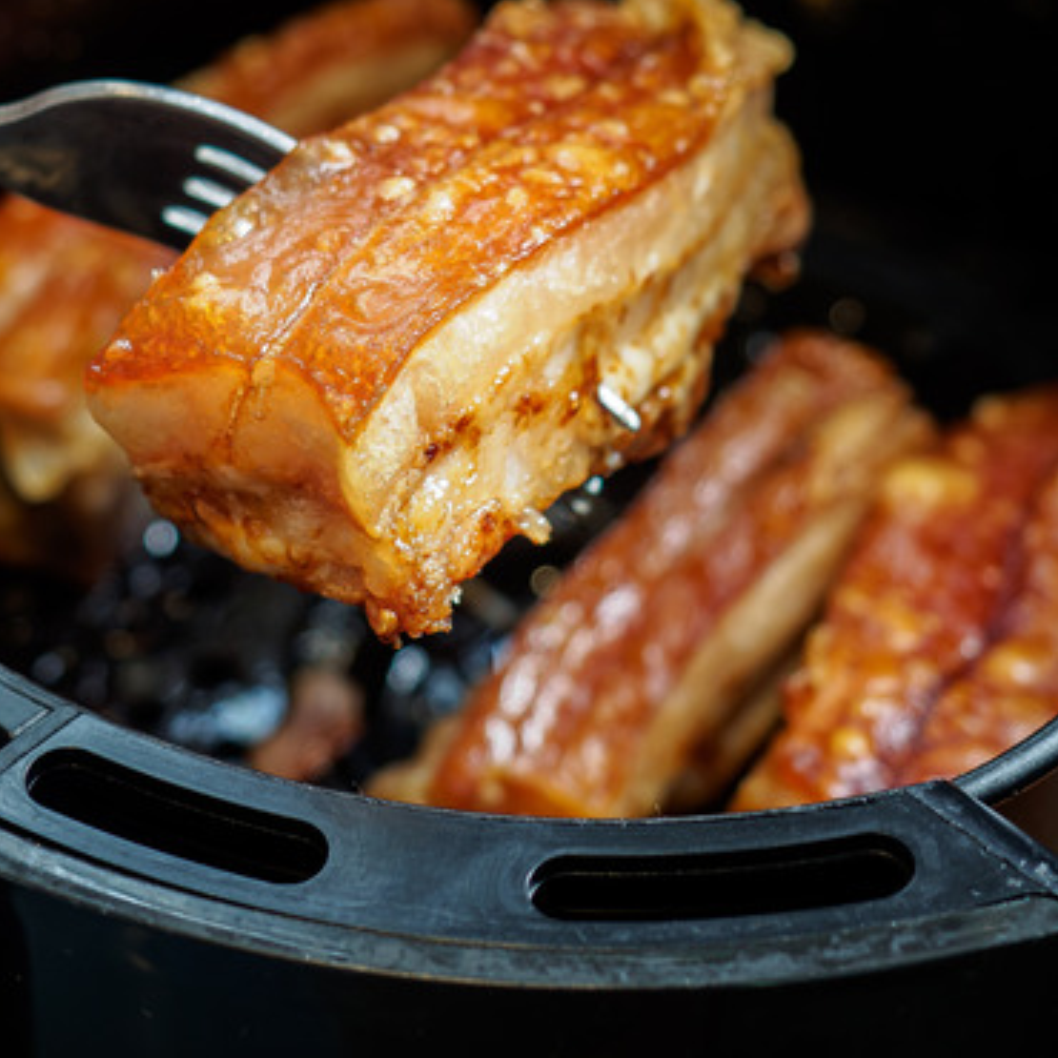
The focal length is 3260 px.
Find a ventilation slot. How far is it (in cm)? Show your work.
Pixel: (722, 882)
Edges: (533, 896), (910, 867)
Size in the image = sqrt((910 - 533)**2 + (896 - 867)**2) = 378 px
Real size ~ 4.4 cm
Depth = focal length * real size / size in the image = 3260 * 4.4 / 378 = 37.9 cm
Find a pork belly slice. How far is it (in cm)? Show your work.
Pixel: (467, 298)
Edges: (187, 527), (782, 41)
Size in the image = sqrt((782 - 187)**2 + (527 - 41)**2) = 768 px
Real size ~ 9.8 cm
Depth = focal length * real size / size in the image = 3260 * 9.8 / 768 = 41.6 cm
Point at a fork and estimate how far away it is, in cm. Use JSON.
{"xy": [7, 141], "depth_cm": 42.8}
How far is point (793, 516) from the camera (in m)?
0.514
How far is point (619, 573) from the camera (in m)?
0.506
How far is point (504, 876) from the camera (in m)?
0.366
